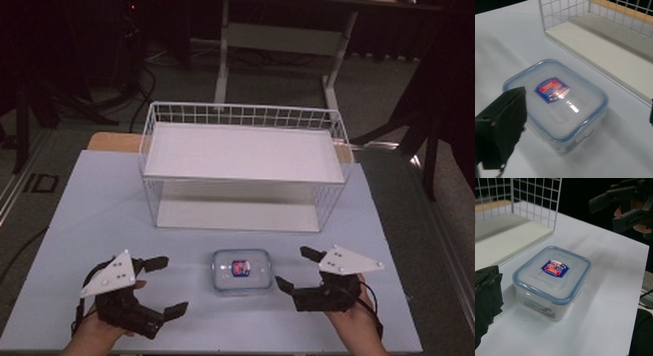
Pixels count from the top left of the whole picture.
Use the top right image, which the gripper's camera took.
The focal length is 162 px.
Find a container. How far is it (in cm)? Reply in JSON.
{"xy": [559, 100], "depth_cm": 19.3}
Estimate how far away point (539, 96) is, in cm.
19.7
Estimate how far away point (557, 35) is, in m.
0.37
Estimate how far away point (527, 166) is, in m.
0.19
